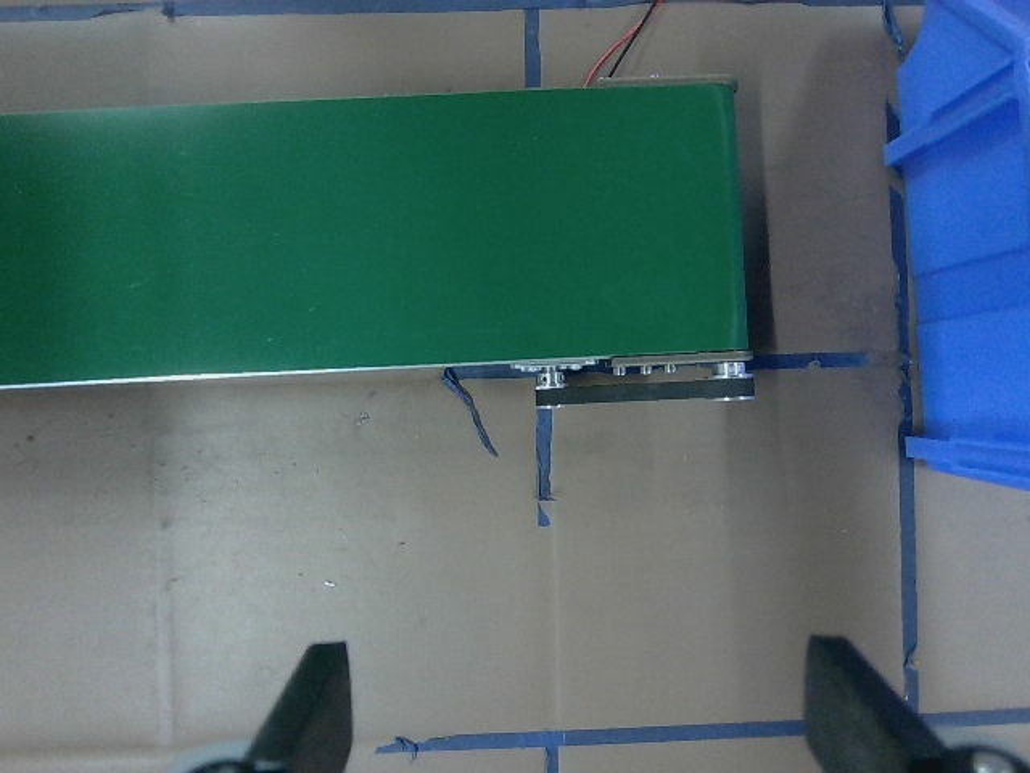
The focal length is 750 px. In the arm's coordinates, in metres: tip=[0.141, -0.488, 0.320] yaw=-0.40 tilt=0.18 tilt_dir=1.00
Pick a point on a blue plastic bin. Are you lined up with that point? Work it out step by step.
Blue plastic bin: pixel (959, 152)
Spot straight below the gripper: (524, 511)
Error right in the picture: about 0.248 m
Error up in the picture: about 0.202 m
Picture right, in the arm's axes = (cos(yaw), sin(yaw)) = (cos(-0.40), sin(-0.40)) = (0.921, -0.389)
Picture up, in the arm's axes = (-sin(yaw), cos(yaw)) = (0.389, 0.921)
Move = error right * picture right + error up * picture up = 0.248 * (0.921, -0.389) + 0.202 * (0.389, 0.921) = (0.307, 0.090) m
Target = tip + move = (0.141, -0.488) + (0.307, 0.090) = (0.448, -0.398) m
Distance to move = sqrt(0.307^2 + 0.090^2) = 0.320 m
Lined up (within 0.02 m)? 0.320 >= 0.02, so no
